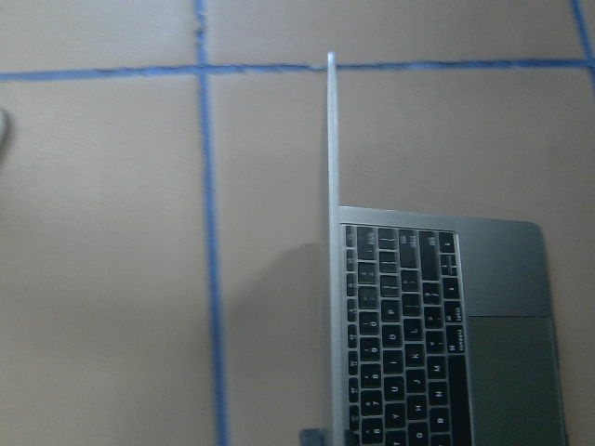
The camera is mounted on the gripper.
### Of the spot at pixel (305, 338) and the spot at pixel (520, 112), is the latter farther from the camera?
Yes.

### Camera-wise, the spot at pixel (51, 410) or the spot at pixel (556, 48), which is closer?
Closer: the spot at pixel (51, 410)

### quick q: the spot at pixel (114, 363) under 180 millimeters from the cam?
No.

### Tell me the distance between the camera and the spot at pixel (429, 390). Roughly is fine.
Close to 334 millimeters.

